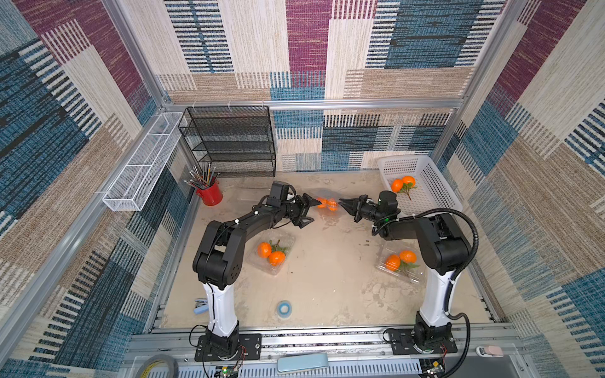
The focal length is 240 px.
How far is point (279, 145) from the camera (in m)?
1.146
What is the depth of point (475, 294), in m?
0.852
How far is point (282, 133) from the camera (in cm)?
109.7
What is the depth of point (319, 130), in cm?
108.7
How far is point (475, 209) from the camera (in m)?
0.941
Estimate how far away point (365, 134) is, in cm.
111.1
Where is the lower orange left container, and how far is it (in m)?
(276, 258), 0.880 m
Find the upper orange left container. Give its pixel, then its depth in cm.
(264, 248), 89.9 cm
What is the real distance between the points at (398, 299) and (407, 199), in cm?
46.6
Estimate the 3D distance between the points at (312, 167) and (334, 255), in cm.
49.7
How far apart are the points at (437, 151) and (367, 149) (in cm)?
33.2
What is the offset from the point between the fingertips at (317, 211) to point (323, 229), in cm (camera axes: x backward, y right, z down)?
-8.0, 3.1, 8.3
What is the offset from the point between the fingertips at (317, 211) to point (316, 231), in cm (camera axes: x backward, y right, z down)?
-7.9, 0.0, 9.2
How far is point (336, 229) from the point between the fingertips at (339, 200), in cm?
14.0
